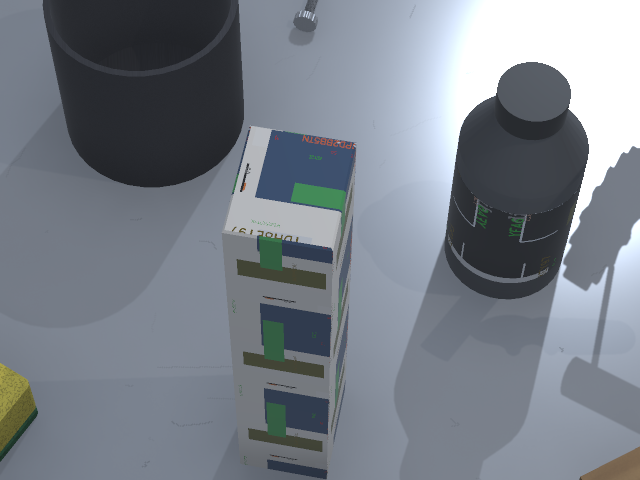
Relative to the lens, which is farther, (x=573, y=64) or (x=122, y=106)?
(x=573, y=64)

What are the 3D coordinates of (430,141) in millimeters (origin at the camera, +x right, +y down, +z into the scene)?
(54, -48, 811)

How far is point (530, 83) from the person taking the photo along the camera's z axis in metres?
0.677

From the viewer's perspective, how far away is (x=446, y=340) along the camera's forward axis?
754 mm

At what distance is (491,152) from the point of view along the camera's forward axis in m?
0.690

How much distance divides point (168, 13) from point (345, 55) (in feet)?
0.300

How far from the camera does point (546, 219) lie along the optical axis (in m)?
0.710

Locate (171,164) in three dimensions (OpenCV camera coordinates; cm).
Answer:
(-6.9, -3.5, 78.1)

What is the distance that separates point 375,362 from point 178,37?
20.0 cm

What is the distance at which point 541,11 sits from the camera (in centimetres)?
85.3

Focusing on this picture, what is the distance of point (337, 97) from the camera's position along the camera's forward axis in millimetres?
824

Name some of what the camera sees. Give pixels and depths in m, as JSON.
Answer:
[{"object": "bottle", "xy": [516, 184], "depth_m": 0.690}]

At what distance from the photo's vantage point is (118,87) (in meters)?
0.729

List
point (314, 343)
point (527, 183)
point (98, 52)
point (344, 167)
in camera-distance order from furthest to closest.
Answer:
point (98, 52) → point (527, 183) → point (314, 343) → point (344, 167)

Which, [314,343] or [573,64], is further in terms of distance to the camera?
[573,64]

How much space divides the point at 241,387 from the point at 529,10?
0.297 metres

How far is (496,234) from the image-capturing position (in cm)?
72.0

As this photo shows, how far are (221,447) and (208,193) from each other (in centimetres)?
13.2
